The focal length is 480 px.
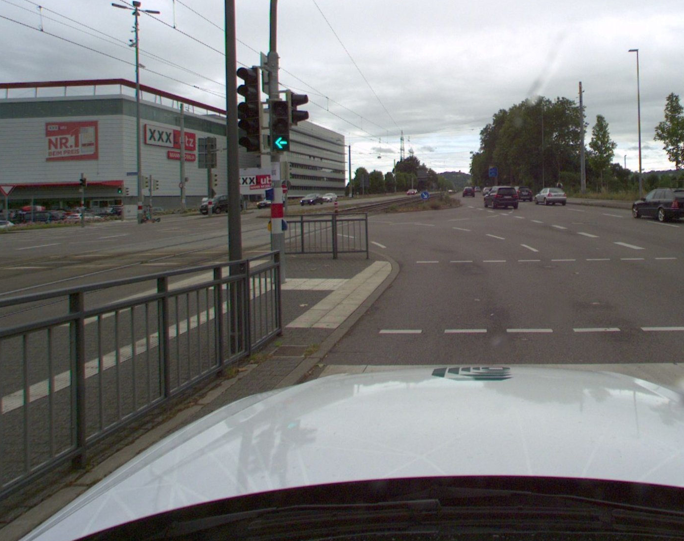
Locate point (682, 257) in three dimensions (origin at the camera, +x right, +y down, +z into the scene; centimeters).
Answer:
(716, -13, 888)

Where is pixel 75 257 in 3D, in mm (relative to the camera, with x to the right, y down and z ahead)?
(-6617, -498, 14714)

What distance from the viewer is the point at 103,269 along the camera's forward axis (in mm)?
11806

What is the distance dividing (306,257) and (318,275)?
83.8 inches

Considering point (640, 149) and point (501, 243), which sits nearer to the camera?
point (501, 243)

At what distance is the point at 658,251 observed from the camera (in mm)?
9840

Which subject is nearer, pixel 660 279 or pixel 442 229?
pixel 660 279

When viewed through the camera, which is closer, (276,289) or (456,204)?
(276,289)

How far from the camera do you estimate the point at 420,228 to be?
1881 centimetres

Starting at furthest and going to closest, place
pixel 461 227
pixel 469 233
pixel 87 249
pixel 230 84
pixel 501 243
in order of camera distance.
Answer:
pixel 461 227, pixel 87 249, pixel 469 233, pixel 501 243, pixel 230 84

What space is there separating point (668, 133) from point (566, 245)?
1041 inches

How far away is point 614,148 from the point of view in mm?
40623

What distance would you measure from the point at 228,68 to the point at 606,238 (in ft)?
39.2

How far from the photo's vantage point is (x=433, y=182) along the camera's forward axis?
3227 cm

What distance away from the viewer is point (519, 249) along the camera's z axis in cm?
1140

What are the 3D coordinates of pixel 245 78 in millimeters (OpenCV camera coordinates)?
(-1519, -3053, 7960)

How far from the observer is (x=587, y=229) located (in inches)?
612

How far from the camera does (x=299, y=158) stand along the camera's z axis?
329 inches

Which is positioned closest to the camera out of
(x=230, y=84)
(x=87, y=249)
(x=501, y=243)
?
(x=230, y=84)

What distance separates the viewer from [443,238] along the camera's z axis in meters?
14.9

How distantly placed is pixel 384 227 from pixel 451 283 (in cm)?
1175

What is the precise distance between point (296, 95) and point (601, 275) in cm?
604

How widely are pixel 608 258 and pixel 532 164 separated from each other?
58.7m
